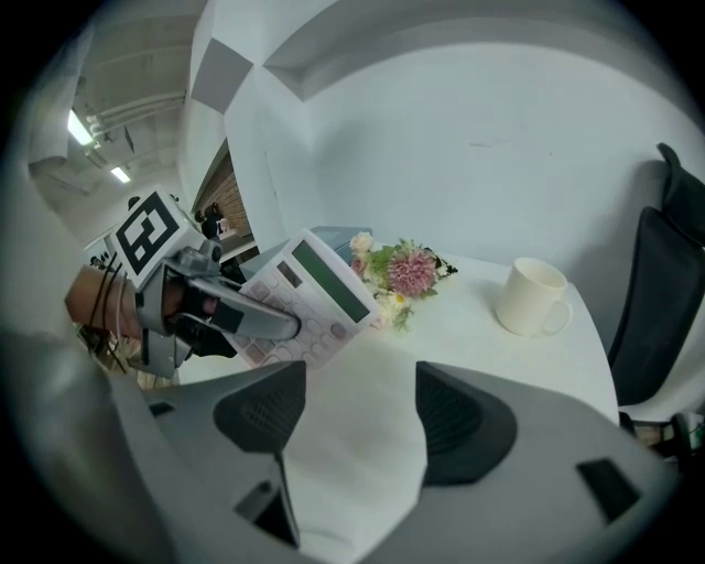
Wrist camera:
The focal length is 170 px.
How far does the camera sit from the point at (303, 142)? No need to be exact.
approx. 522 mm
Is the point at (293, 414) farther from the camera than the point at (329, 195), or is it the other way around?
the point at (329, 195)
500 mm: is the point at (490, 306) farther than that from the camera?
no
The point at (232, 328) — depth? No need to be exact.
approx. 114 mm
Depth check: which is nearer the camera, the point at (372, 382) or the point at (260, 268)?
the point at (372, 382)
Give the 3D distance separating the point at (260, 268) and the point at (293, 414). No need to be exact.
approx. 365 mm
